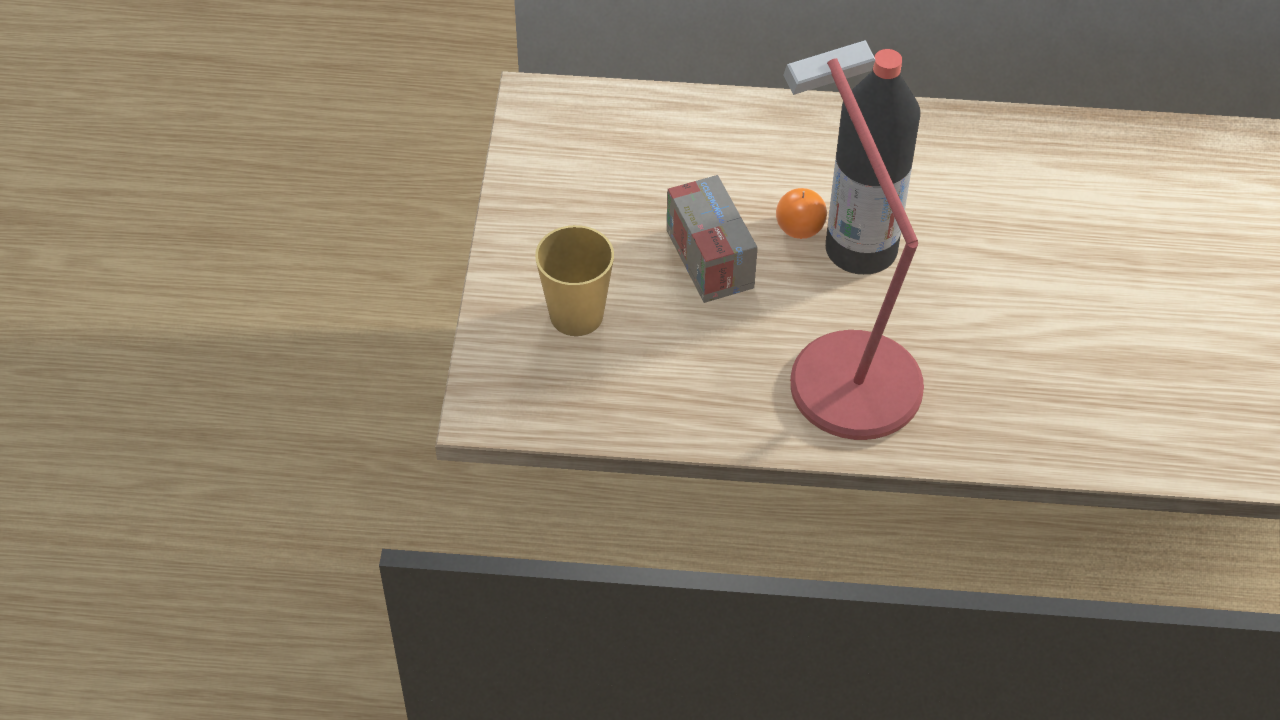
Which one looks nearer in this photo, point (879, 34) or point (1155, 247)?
point (1155, 247)

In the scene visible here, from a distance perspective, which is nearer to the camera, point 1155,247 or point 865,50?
point 865,50

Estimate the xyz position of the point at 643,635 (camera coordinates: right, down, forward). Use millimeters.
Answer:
(4, 281, 2035)

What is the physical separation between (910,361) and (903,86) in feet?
1.037

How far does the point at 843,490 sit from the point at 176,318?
3.809 ft

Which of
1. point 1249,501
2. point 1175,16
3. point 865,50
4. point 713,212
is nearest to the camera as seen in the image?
point 865,50

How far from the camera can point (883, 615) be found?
6.448 feet

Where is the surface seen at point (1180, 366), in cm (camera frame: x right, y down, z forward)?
(62.3, 0.7, 229.8)

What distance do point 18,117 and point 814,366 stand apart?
6.506 ft

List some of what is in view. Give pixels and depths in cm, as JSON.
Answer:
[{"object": "bottle", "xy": [856, 186], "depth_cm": 226.6}]

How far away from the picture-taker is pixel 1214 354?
230.9cm

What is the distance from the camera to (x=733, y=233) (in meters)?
2.318

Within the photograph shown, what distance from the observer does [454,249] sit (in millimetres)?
3472

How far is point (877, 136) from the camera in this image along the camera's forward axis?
2.195 m

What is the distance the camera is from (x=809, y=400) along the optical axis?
7.359 feet

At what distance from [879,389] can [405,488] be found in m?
1.129

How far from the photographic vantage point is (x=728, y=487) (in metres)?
3.170

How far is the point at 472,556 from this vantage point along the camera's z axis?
77.81 inches
